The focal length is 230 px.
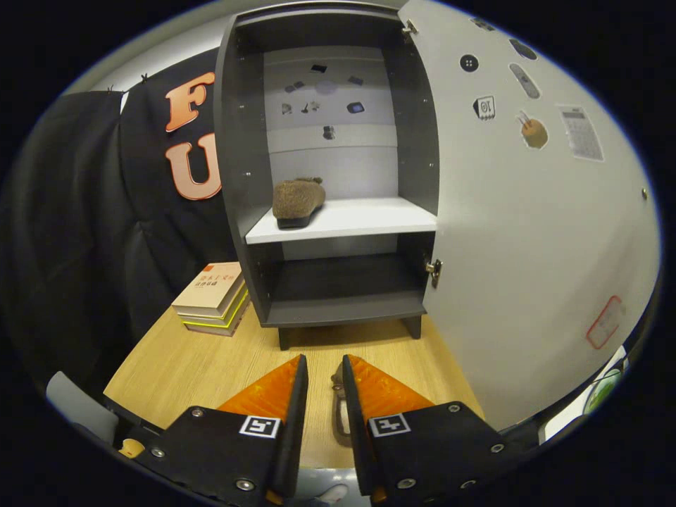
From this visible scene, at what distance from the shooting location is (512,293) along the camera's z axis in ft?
0.643

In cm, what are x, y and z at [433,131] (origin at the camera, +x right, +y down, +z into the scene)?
(17.7, -25.5, 33.9)

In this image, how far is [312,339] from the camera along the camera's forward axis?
49.7 cm

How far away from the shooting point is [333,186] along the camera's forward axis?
1.946 feet

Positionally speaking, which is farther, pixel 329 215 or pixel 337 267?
pixel 337 267

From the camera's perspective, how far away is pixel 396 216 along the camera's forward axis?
0.415m

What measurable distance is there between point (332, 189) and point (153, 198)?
758mm

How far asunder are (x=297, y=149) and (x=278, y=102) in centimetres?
17.4

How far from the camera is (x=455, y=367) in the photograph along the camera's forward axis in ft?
1.204

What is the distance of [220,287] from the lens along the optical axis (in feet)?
1.781

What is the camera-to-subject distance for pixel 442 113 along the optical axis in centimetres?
26.0

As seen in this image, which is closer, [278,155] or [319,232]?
[319,232]

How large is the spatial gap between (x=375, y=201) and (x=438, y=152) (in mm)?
234

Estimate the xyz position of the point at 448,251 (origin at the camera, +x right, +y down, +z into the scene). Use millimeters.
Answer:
(173, -6, 334)

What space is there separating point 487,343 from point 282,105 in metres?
0.716

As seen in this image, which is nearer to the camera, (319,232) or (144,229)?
(319,232)

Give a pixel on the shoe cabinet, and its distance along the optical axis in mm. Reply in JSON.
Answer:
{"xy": [330, 176], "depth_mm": 581}

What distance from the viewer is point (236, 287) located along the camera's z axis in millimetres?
575
